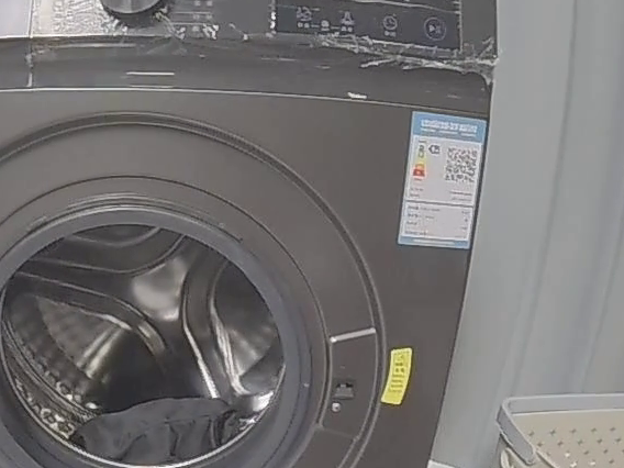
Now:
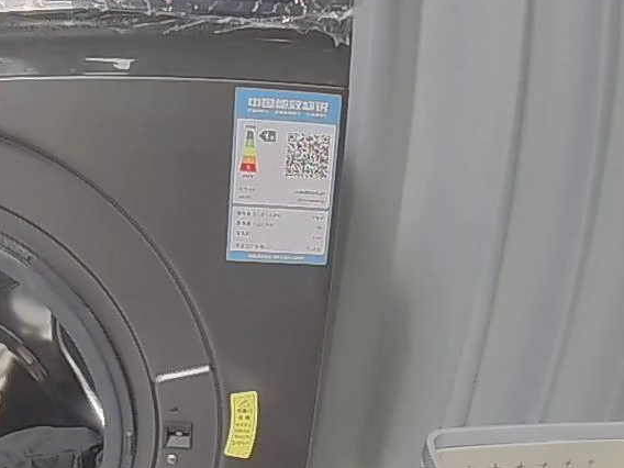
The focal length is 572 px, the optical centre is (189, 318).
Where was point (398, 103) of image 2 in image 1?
hidden
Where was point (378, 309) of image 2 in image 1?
hidden
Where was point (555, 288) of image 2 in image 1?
[591, 281]
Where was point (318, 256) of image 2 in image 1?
[464, 243]
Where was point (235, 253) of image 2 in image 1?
[405, 238]
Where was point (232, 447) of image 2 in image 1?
[387, 395]
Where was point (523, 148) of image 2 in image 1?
[564, 156]
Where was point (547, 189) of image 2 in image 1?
[585, 193]
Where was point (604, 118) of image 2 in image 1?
out of view
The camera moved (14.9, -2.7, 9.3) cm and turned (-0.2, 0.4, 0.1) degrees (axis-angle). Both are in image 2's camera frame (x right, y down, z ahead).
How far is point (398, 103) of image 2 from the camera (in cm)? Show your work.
Match in image 1: hidden, so can't triangulate
Estimated depth: about 88.2 cm
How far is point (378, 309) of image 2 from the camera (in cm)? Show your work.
Match in image 1: hidden, so can't triangulate
Estimated depth: about 100.6 cm
